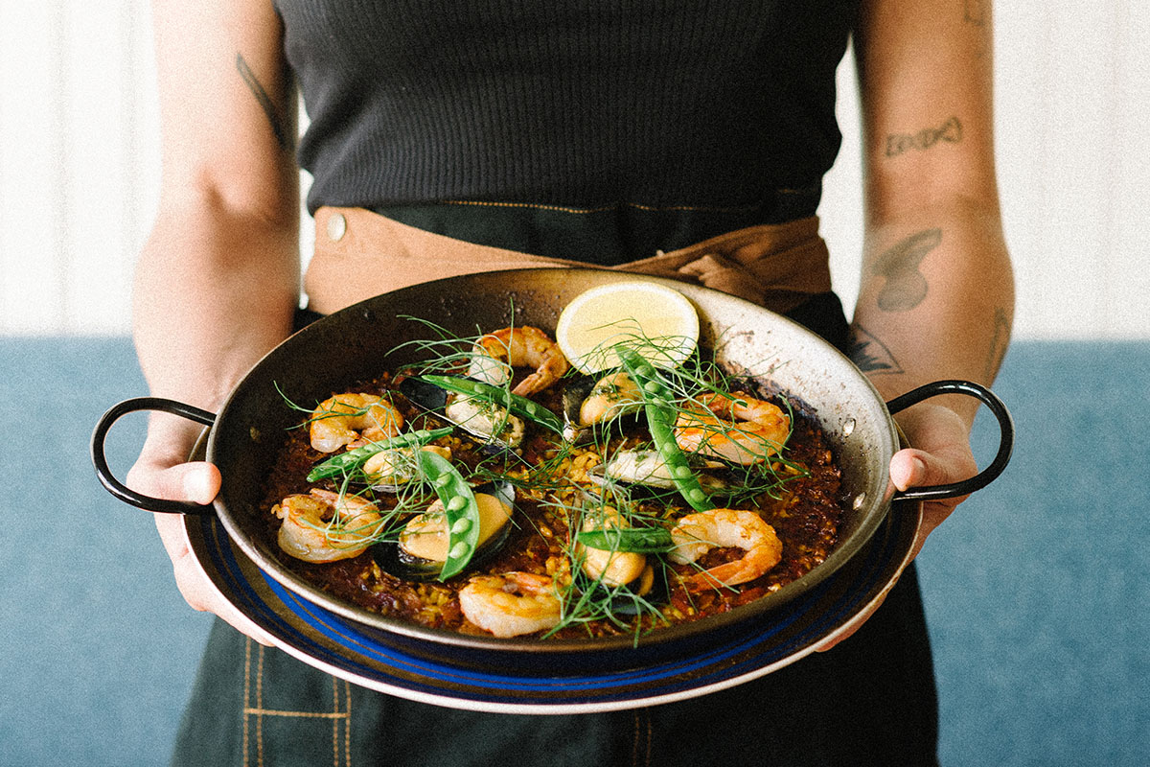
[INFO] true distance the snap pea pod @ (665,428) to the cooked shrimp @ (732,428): 0.030 meters
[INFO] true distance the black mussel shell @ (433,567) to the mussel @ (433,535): 0.013 meters
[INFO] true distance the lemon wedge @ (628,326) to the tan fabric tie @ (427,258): 0.116 meters
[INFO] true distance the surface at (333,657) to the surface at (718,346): 0.247 meters
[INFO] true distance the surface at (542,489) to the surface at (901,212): 0.298 meters
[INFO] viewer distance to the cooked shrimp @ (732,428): 0.463 meters
